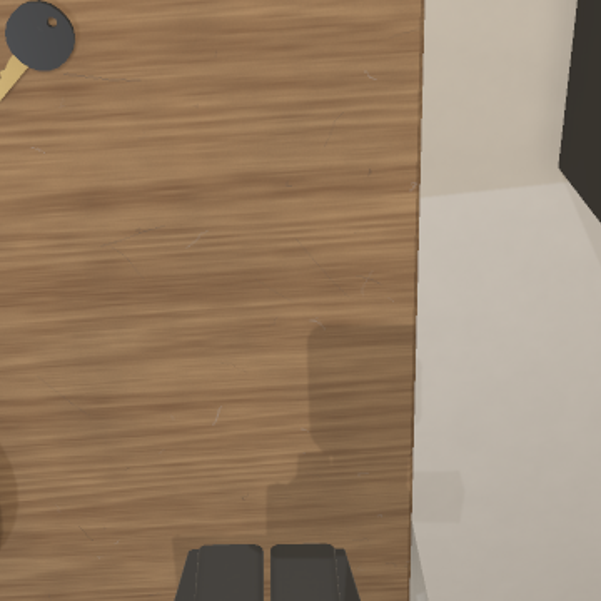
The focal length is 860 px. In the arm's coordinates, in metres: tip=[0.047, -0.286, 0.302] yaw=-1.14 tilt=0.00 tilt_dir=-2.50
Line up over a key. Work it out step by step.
Key: at (34, 44)
Spot straight below the gripper: (262, 109)
Gap right in the image ≈ -0.088 m
Gap up in the image ≈ 0.028 m
Image right, in the arm's axes = (cos(yaw), sin(yaw)) = (cos(-1.14), sin(-1.14)) = (0.418, -0.909)
Image up, in the arm's axes = (-sin(yaw), cos(yaw)) = (0.909, 0.418)
Move = gap right · image right + gap up · image up = -0.088 · (0.418, -0.909) + 0.028 · (0.909, 0.418) = (-0.011, 0.092) m
Target = tip + move = (0.047, -0.286) + (-0.011, 0.092) = (0.036, -0.194) m
Distance to move = √((-0.011)² + 0.092²) = 0.093 m
Lined up to begin with (within 0.02 m)? 0.093 ≥ 0.02, so no
